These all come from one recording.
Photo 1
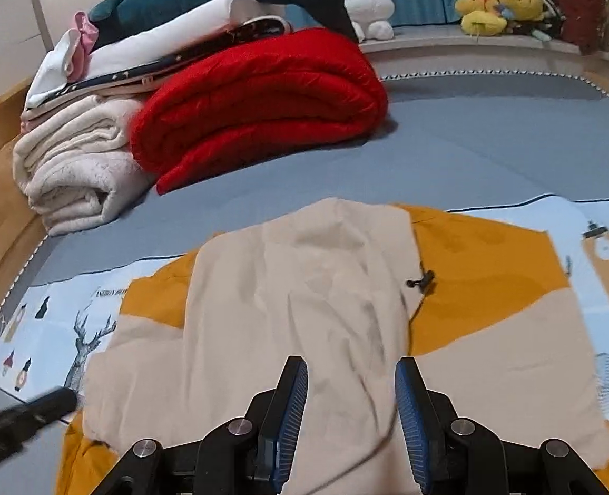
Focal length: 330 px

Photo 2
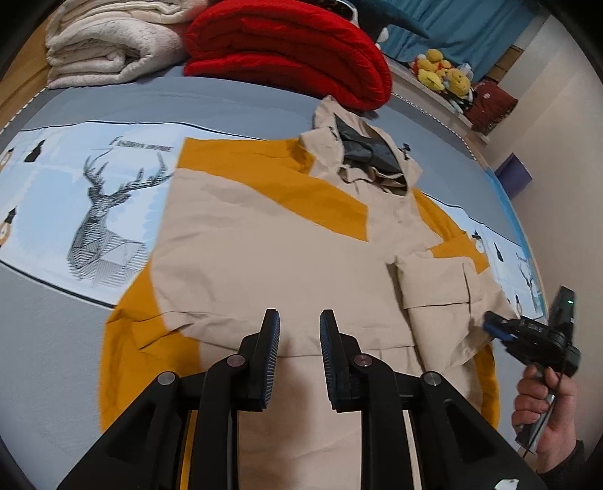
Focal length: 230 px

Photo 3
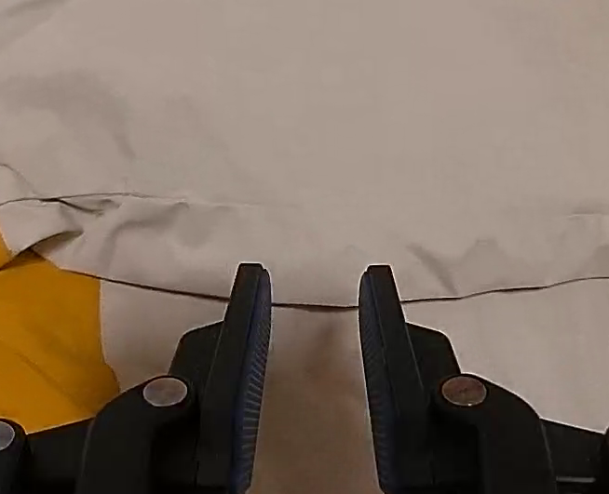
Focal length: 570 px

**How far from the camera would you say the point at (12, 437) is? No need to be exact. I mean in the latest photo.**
That's 7 centimeters.

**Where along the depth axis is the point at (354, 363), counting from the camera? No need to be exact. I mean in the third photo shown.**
That's 19 centimeters.

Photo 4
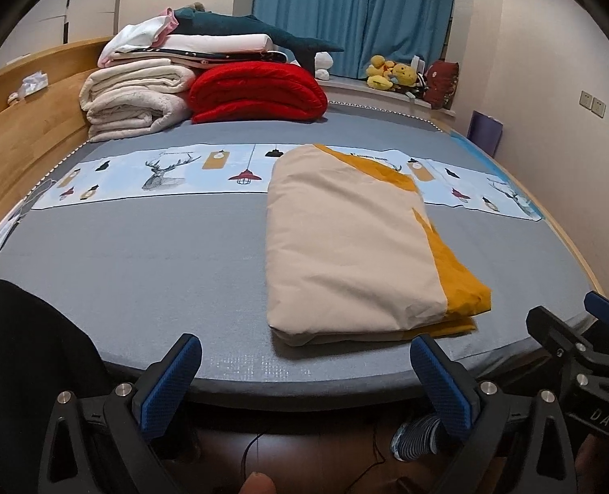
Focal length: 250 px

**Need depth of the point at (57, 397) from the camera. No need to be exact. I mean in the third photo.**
Close to 17 centimeters.

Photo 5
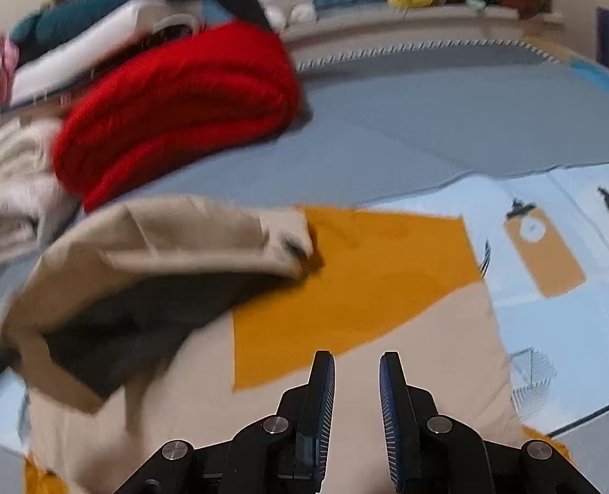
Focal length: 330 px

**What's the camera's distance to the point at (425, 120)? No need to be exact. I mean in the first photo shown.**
Roughly 65 centimeters from the viewpoint.

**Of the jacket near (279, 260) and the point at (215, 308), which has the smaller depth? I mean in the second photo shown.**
The point at (215, 308) is nearer.

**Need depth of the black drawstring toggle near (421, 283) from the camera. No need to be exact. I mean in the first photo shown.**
Roughly 30 centimeters from the viewpoint.

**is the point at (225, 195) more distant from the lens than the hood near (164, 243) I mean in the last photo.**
Yes

